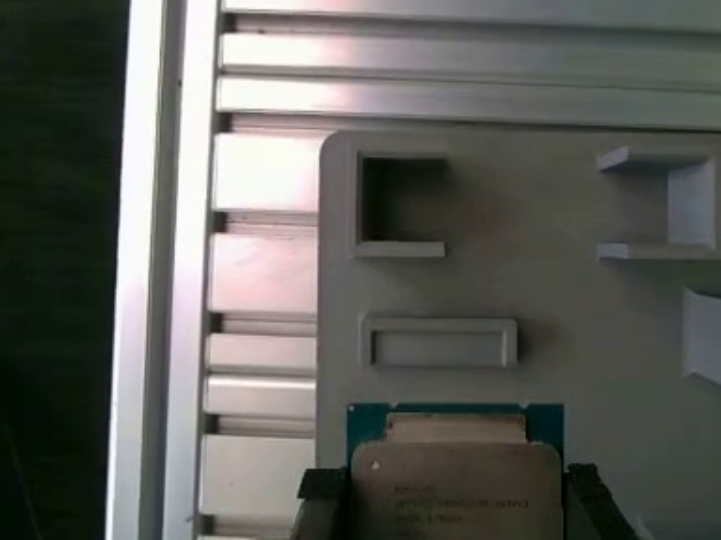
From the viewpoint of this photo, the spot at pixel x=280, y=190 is 29.8 cm away.
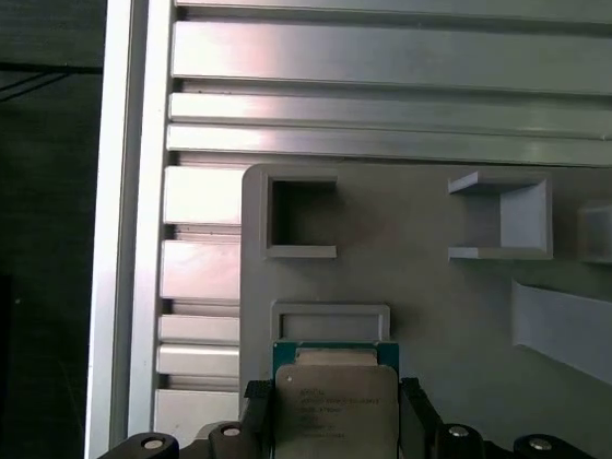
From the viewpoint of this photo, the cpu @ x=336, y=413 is 14.8 cm away.
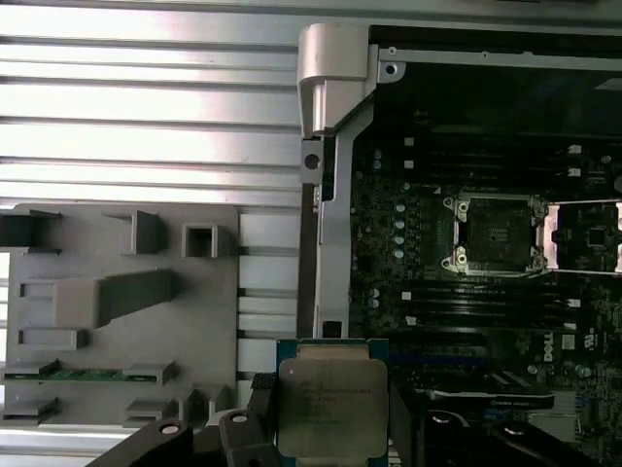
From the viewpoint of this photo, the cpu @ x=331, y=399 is 14.9 cm away.
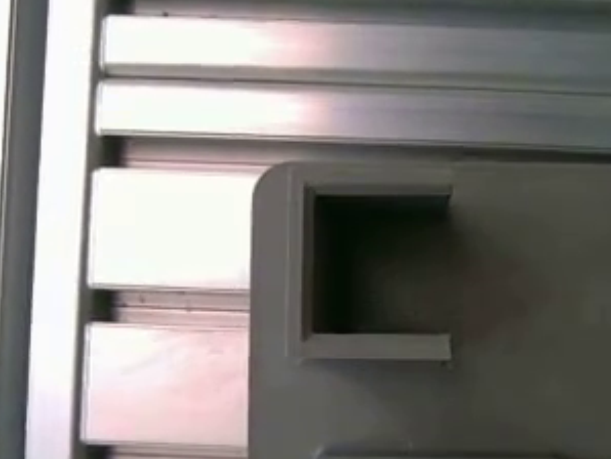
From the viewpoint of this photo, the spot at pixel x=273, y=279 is 20.5 cm away.
